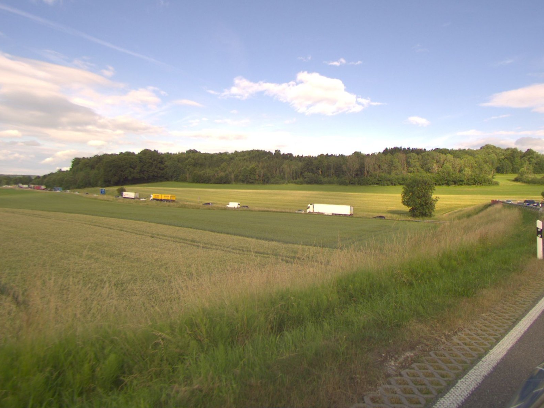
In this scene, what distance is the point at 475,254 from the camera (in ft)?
32.1

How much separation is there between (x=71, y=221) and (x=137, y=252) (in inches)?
1103

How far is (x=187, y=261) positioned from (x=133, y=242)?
1094 centimetres

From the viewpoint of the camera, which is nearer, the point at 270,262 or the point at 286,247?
the point at 270,262

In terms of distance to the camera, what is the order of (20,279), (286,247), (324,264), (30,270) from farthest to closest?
1. (286,247)
2. (324,264)
3. (30,270)
4. (20,279)

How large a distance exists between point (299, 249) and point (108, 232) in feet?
77.4

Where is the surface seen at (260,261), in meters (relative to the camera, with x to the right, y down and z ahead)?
(-0.98, 4.67, 28.55)

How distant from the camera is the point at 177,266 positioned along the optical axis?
25.5 meters

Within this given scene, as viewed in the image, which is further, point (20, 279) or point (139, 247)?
point (139, 247)

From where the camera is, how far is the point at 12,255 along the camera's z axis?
2570 cm

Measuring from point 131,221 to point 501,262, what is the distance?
2180 inches

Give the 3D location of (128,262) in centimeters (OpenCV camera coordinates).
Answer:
(-1110, 438, 2622)

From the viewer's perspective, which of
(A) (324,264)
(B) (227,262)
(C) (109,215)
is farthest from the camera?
(C) (109,215)

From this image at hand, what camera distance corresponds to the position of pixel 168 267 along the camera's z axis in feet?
83.8

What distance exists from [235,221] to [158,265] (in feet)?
133

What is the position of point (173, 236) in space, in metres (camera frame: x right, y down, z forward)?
(-11.96, 3.81, 41.47)

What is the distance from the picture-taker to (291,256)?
105 ft

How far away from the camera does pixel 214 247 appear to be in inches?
1418

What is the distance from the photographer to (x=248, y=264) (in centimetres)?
2746

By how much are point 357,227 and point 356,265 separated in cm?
3775

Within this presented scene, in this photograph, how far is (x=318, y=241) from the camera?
4199 centimetres

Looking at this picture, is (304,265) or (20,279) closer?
(20,279)

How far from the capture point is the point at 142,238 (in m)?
39.4
